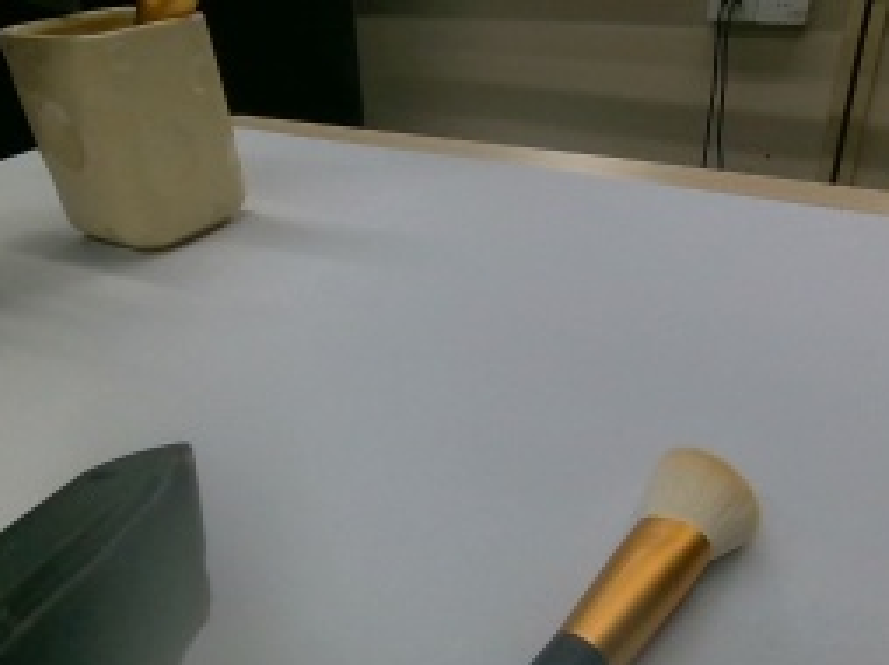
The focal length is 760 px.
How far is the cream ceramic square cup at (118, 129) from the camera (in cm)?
38.4
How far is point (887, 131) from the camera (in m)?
1.361
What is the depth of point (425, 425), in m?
0.270
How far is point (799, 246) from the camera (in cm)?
37.4
